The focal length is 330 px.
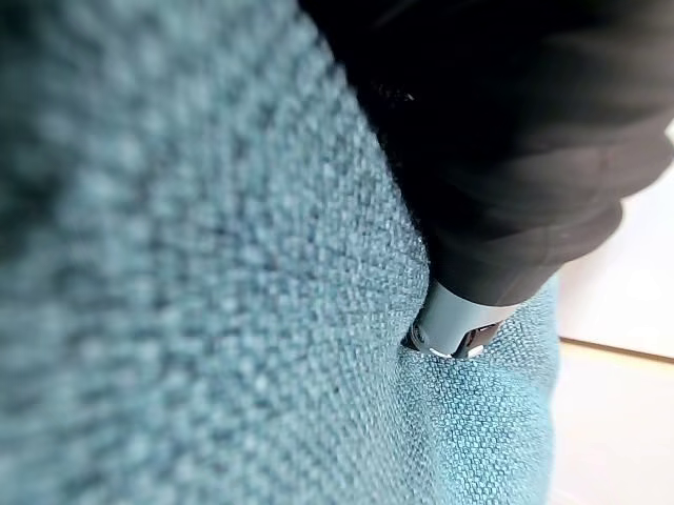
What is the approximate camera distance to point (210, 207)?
0.040m

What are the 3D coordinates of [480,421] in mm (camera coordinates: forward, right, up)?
(104, 44, -48)

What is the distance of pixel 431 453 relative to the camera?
0.092 metres

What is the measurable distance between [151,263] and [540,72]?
0.179 feet

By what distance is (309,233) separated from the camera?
0.051 metres

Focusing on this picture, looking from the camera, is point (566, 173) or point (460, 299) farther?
point (460, 299)

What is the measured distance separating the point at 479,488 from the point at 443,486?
1.5 centimetres

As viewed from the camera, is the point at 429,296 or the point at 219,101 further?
the point at 429,296

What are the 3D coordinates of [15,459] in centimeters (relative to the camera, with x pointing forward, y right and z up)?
(3.5, -3.6, -2.1)

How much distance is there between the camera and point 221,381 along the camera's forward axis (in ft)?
0.141

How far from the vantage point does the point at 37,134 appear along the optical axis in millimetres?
34

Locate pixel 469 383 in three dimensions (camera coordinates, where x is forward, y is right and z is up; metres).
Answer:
(0.108, 0.041, -0.037)

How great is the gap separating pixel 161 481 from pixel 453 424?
8.7 cm

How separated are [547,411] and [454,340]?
7.2cm

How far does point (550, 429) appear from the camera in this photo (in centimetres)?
12.5

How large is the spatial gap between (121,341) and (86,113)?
25 mm

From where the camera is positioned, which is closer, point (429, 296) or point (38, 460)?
point (38, 460)

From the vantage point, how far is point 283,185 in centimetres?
4.5

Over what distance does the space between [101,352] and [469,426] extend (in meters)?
0.102

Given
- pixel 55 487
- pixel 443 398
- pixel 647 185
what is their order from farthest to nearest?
pixel 443 398, pixel 647 185, pixel 55 487

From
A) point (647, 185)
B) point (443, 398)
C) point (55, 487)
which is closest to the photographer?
point (55, 487)

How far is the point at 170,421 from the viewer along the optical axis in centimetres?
3.9

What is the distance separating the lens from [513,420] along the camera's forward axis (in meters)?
0.110
